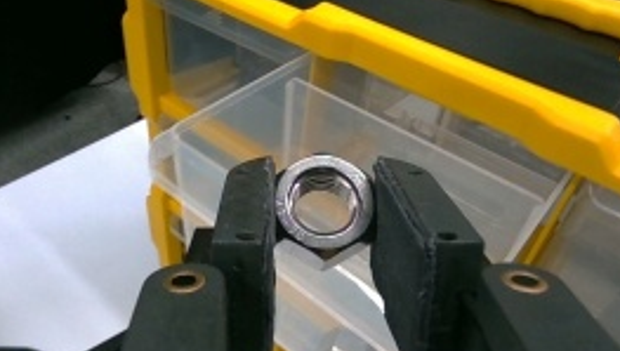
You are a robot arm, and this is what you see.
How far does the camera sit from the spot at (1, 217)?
Close to 51.8cm.
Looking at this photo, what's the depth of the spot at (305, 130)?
Depth: 23.3cm.
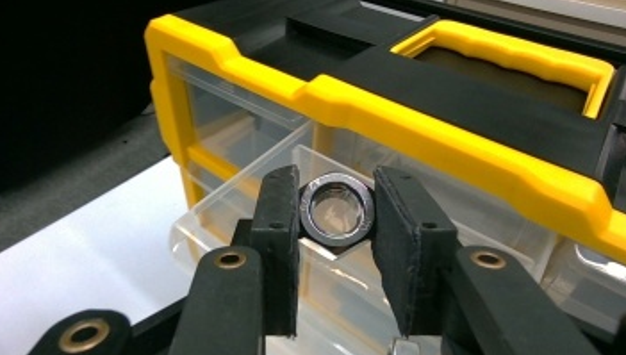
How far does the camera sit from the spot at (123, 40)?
Close to 138.5cm.
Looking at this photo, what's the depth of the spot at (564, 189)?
Depth: 14.0cm.
